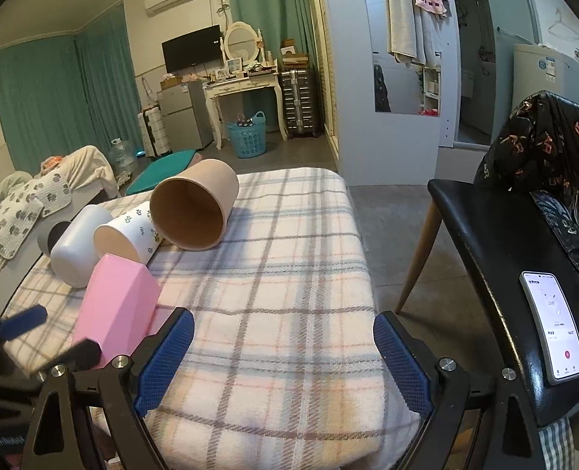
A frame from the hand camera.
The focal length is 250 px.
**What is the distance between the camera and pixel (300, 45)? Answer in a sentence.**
Pixel (300, 45) has a depth from the camera of 2037 mm.

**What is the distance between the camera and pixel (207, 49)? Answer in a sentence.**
Pixel (207, 49) has a depth from the camera of 2056 mm.

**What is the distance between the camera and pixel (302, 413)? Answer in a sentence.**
Pixel (302, 413) has a depth from the camera of 119 mm.

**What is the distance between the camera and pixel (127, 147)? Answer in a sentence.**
Pixel (127, 147) has a depth from the camera of 2381 mm.

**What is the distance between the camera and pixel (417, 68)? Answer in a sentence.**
Pixel (417, 68) has a depth from the camera of 948 mm.

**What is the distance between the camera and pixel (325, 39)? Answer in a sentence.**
Pixel (325, 39) has a depth from the camera of 1356 mm.

